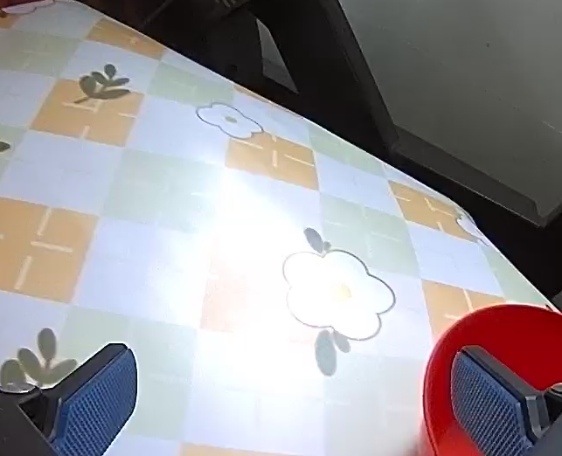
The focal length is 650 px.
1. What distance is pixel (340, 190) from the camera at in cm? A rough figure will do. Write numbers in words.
Thirty-eight centimetres
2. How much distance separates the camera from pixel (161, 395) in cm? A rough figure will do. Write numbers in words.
Twenty-five centimetres
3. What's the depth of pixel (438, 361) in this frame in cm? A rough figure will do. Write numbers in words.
Twenty-three centimetres
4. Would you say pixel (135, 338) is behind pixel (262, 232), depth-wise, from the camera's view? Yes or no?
No
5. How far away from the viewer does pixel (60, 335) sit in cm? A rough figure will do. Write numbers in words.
Twenty-five centimetres
